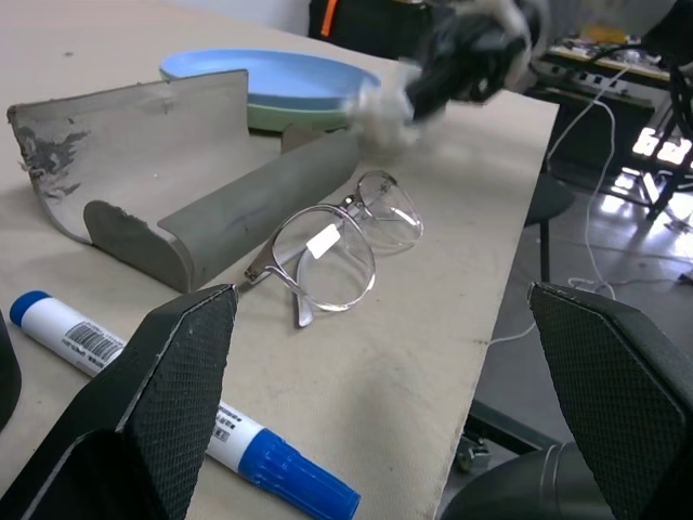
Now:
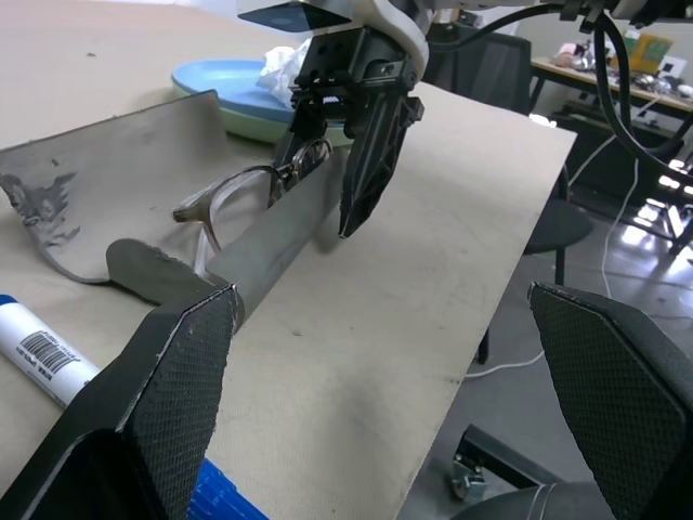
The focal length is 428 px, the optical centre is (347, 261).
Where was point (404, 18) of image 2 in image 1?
out of view
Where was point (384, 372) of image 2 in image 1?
[415, 339]
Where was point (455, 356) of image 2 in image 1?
[478, 320]
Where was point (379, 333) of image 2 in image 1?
[404, 303]
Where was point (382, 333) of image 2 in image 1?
[407, 303]
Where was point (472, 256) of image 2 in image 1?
[479, 226]
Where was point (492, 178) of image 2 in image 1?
[485, 152]
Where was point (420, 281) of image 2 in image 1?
[434, 252]
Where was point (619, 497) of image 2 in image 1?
on the gripper
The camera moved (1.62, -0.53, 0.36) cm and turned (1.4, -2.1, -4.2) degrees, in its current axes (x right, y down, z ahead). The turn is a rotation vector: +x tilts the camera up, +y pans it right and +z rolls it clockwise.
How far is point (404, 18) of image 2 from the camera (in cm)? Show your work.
Match in image 1: out of view, so can't triangulate
Depth by eye ≈ 21.3 cm
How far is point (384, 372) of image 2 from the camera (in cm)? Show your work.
Match in image 1: (415, 339)
Lens distortion: small
Without the rotation = (415, 339) rotated by (-1.4, 2.1, 4.2) degrees = (425, 356)
Disparity in x = 425 − 384 = 41 px
Pixels from centre = 425 − 347 = 78 px
Depth = (focal length × move right − pixels from centre × move ahead) ÷ disparity = (428 × 1.62 − 78 × 0.36) ÷ 41 = (693.36 − 28.08) ÷ 41 = 665.28 ÷ 41 = 16.2 cm
